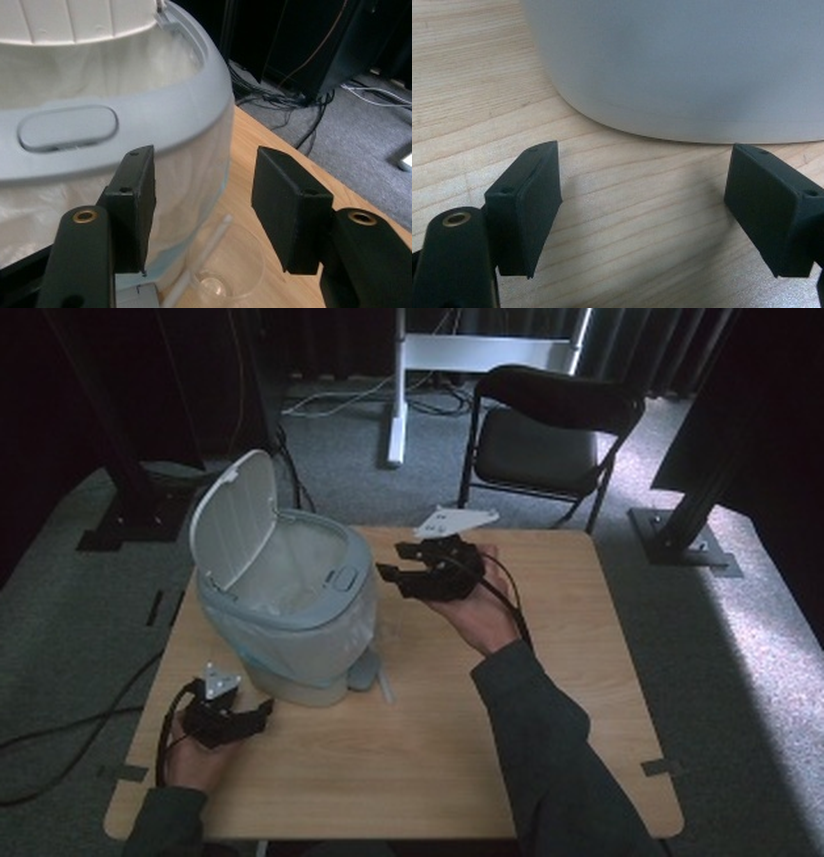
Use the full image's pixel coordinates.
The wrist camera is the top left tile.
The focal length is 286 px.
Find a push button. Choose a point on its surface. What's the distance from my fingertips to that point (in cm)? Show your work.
Where the fingertips would meet: at (199, 173), depth: about 11.2 cm
Push button: at (68, 126), depth: about 12.2 cm
Ahead = object depth - fingertip depth = 12.2 - 11.2 = 1.0 cm
Right of the fingertips: about -5.5 cm
Down from the fingertips: about -1.9 cm
Straight-line distance = sqrt(ahead^2 + right^2 + down^2) = sqrt(1.0^2 + (-5.5)^2 + (-1.9)^2) = 5.9 cm
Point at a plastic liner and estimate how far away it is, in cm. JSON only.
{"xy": [63, 203], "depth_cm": 12.5}
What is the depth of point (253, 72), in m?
1.530
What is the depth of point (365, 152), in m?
1.354
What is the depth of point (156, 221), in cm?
15.0
